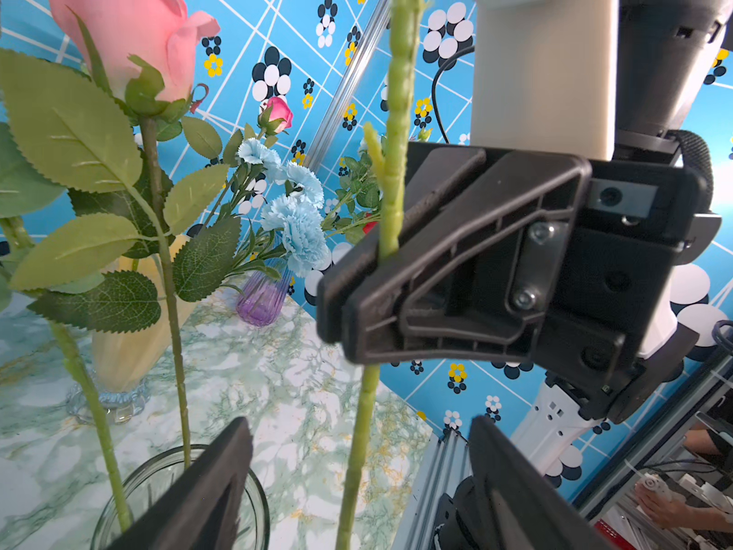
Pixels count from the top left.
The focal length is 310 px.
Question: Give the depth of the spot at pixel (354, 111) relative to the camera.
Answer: Its depth is about 87.1 centimeters.

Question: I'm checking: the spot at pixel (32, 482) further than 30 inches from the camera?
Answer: no

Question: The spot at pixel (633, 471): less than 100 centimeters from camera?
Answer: yes

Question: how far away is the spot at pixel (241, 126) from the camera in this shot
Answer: That's 67.1 centimeters.

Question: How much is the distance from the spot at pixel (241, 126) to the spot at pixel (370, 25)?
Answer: I'd say 45.3 centimeters.

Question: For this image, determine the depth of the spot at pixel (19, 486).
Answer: 31.4 centimeters or so.

